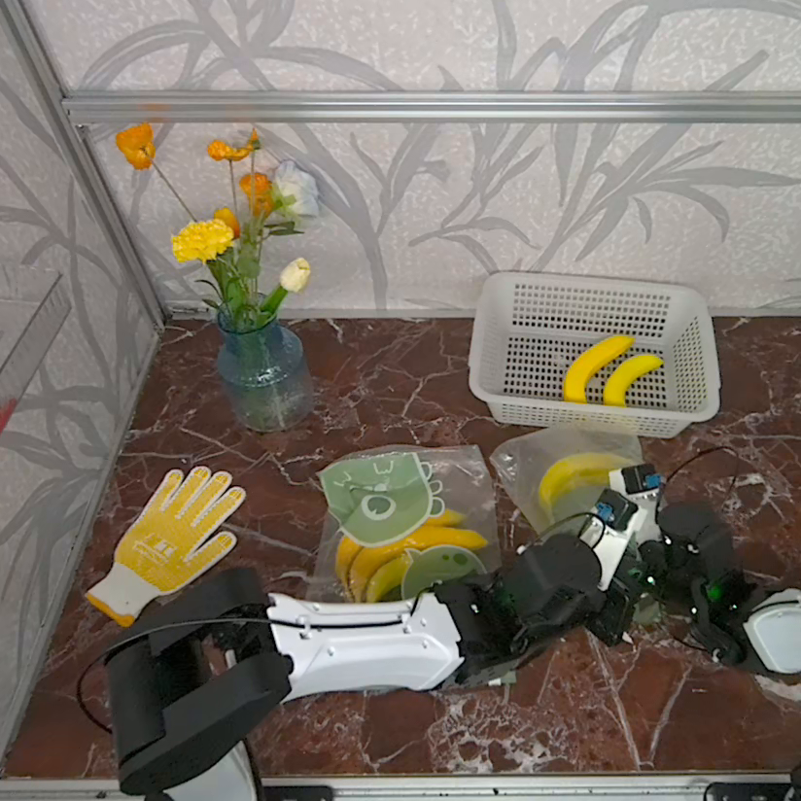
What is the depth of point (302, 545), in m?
0.958
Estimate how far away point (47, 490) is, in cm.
97.0
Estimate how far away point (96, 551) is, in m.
0.960
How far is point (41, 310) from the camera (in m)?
0.742
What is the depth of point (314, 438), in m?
1.084
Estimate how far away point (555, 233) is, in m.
1.154
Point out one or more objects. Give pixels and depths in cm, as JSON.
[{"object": "yellow work glove", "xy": [178, 537], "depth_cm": 95.8}, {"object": "blue glass vase", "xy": [263, 374], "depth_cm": 100.2}, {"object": "artificial flower bouquet", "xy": [229, 244], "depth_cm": 88.1}]
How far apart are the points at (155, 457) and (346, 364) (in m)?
0.319
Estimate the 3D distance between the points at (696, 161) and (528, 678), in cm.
75.4
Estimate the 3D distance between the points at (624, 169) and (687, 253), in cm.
20.5
